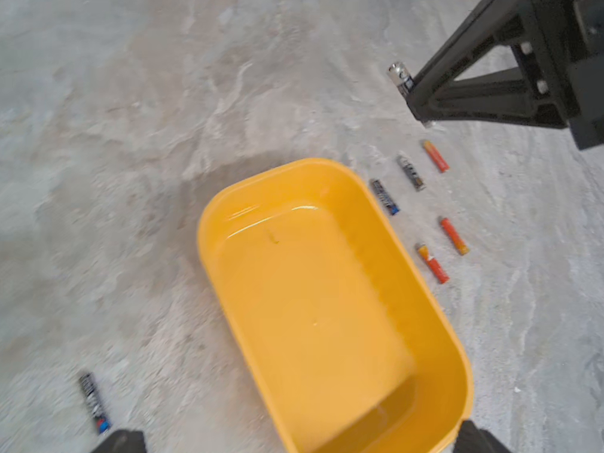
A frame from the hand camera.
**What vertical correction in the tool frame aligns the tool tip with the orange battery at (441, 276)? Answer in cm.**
Shift 16.0cm down.

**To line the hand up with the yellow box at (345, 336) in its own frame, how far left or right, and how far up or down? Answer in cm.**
The gripper should go 3.6cm to the right and 17.5cm down.

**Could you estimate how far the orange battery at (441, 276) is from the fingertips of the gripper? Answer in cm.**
About 35.5cm.

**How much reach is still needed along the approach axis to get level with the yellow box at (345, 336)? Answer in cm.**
Still 21.8cm.

